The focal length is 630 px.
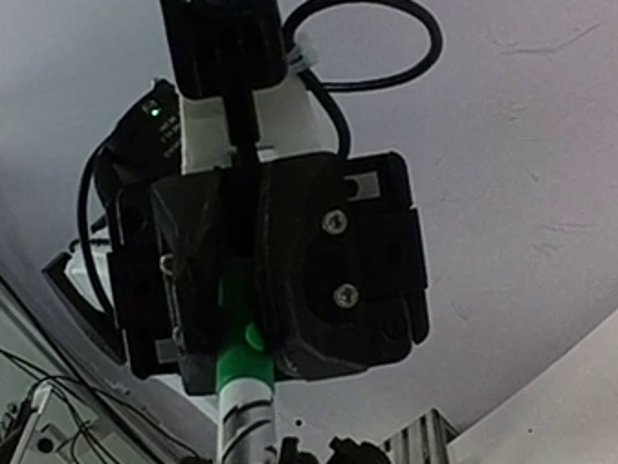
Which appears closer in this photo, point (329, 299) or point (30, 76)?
point (329, 299)

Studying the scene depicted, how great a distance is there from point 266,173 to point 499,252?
1.847 ft

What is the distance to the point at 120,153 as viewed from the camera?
0.286 metres

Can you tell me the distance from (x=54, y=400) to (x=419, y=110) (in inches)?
23.33

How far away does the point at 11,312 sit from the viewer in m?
0.734

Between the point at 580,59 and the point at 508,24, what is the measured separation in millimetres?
90

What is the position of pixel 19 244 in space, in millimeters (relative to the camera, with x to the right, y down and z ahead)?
(-358, 21, 729)

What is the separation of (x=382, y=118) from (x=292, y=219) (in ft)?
1.673

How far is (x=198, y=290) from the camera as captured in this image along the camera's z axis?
0.586 feet

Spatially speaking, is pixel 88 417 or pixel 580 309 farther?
pixel 88 417

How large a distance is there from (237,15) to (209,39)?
0.038ft

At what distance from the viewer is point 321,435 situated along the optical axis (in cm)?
78.1

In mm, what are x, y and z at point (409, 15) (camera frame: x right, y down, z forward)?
(110, -227, 638)

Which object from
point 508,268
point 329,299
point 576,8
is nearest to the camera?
point 329,299

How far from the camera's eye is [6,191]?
0.712 metres

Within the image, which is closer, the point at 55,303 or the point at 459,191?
the point at 459,191

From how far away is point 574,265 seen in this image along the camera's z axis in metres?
0.691

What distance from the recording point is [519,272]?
70.0cm

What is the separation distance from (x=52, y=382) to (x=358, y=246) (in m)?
0.696

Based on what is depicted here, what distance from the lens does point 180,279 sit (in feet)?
0.586

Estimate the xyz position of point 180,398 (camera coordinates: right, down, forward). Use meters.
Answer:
(-0.157, 0.211, 0.763)

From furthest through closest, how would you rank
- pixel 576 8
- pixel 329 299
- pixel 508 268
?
1. pixel 508 268
2. pixel 576 8
3. pixel 329 299

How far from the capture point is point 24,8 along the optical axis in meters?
0.648
